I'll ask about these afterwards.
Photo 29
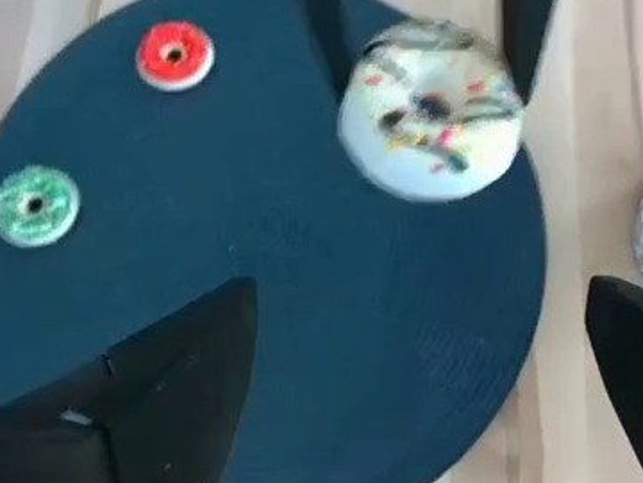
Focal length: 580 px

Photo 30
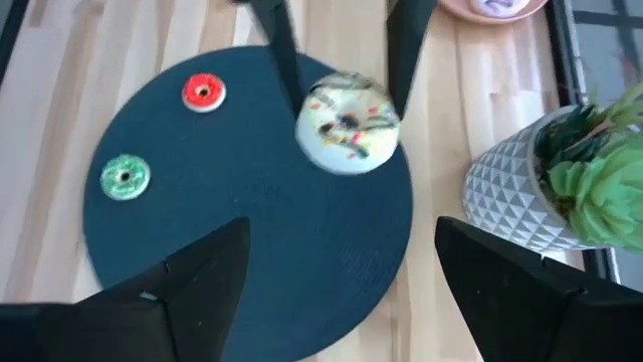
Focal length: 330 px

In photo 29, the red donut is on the left.
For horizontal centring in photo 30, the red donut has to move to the right.
